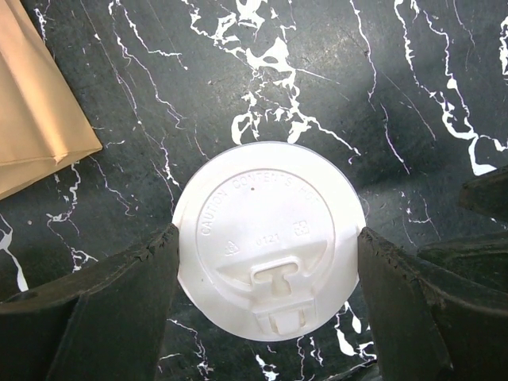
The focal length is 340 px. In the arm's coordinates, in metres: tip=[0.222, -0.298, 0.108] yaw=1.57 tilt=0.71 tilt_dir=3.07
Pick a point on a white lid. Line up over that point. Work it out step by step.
White lid: at (260, 215)
Where the gripper would land: (267, 234)
Error right in the image ≈ -0.003 m
Error up in the image ≈ 0.010 m
Image right, in the arm's axes = (cos(yaw), sin(yaw)) = (cos(1.57), sin(1.57)) = (0.001, 1.000)
Image up, in the arm's axes = (-sin(yaw), cos(yaw)) = (-1.000, 0.001)
Move = error right * image right + error up * image up = -0.003 * (0.001, 1.000) + 0.010 * (-1.000, 0.001) = (-0.010, -0.003) m
Target = tip + move = (0.222, -0.298) + (-0.010, -0.003) = (0.212, -0.301) m
Distance to move = sqrt((-0.010)^2 + (-0.003)^2) = 0.010 m
Lined up before moving (within 0.02 m)? 0.010 < 0.02, so yes
